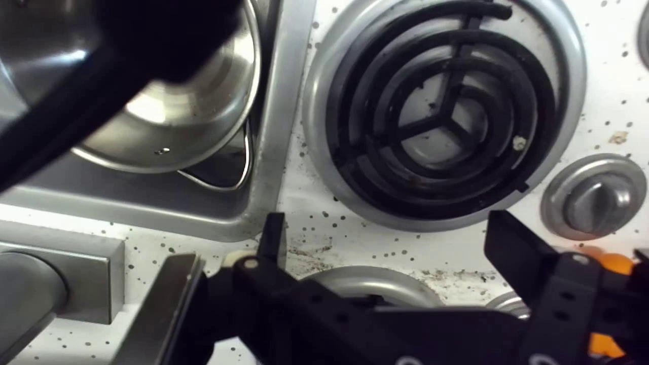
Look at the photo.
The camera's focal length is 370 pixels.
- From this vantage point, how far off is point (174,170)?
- Roughly 0.215m.
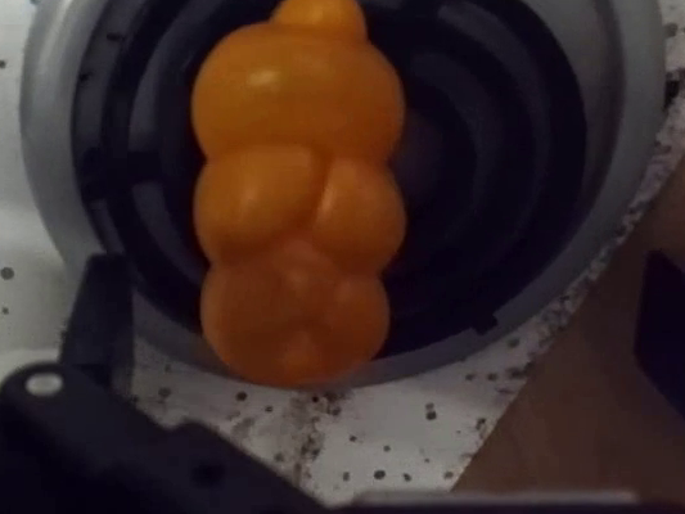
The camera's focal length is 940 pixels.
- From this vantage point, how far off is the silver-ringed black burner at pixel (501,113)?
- Roughly 0.197m.
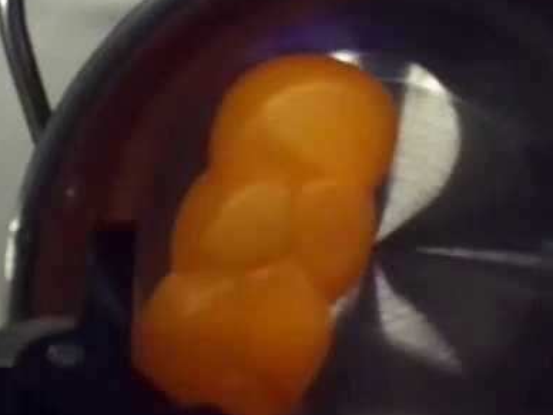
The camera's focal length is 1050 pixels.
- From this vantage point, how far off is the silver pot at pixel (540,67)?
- Roughly 0.196m.
